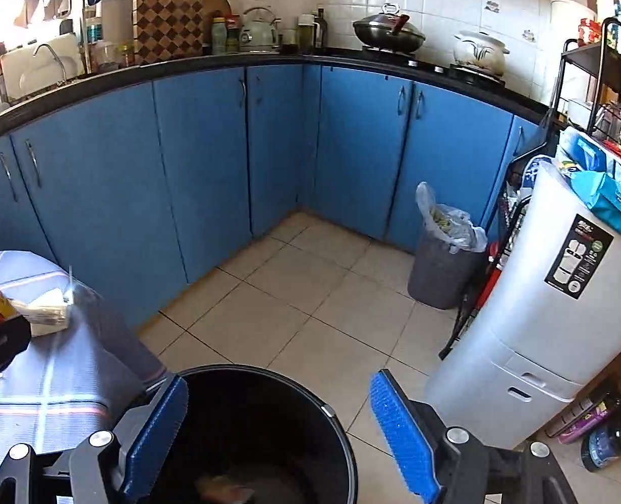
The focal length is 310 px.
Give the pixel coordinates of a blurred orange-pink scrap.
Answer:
[225, 490]

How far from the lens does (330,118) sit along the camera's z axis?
119.6cm

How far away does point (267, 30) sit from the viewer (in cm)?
117.0

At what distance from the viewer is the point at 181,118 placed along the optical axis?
752mm

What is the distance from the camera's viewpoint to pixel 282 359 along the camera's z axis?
88.1cm

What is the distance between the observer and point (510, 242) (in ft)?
2.072

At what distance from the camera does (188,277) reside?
101.8cm

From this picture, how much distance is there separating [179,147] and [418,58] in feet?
3.939

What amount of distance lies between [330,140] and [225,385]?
1.162 metres

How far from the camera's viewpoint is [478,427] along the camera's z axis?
2.092ft

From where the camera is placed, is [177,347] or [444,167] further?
[444,167]

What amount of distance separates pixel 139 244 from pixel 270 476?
70.2 cm

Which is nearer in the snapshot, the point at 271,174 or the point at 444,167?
the point at 444,167

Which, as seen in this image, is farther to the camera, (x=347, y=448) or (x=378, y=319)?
(x=378, y=319)

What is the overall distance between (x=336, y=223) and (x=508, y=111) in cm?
95.6

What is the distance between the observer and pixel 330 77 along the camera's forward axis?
3.603 ft

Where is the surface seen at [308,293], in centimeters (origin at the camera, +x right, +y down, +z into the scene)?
(-0.5, 14.9, 111.9)

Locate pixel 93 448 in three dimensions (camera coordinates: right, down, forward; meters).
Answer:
(-0.054, 0.048, 0.052)
